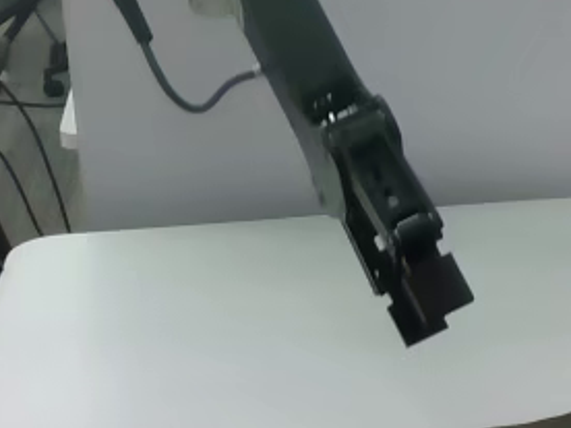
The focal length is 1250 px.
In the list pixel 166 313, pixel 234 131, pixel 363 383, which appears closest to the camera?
pixel 363 383

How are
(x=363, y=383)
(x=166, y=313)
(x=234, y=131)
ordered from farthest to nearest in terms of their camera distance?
(x=234, y=131)
(x=166, y=313)
(x=363, y=383)

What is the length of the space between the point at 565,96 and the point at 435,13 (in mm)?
105

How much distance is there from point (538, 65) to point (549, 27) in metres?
0.025

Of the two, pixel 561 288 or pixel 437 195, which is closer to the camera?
pixel 561 288

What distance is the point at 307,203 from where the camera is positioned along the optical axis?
32.87 inches

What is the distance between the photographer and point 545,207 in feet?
2.612

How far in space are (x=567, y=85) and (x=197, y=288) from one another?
0.958ft

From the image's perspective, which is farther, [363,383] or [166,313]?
[166,313]

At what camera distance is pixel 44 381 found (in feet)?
1.988

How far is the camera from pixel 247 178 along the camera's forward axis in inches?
32.69

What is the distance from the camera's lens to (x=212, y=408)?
575mm

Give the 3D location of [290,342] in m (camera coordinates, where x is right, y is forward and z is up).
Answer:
(0.003, 0.632, -0.065)

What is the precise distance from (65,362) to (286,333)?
0.366 ft

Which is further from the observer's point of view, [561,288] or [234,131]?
[234,131]

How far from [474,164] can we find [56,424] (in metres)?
0.379

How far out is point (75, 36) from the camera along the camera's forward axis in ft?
2.606

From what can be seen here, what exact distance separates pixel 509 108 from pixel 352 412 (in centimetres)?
32.8

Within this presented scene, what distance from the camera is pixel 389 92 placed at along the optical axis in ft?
2.685

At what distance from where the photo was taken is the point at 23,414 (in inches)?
22.72

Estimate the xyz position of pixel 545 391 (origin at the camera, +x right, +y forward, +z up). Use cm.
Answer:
(11.9, 57.4, -8.1)

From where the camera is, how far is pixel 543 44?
809mm

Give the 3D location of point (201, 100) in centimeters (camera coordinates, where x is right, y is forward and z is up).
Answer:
(-5.4, 81.0, 7.4)
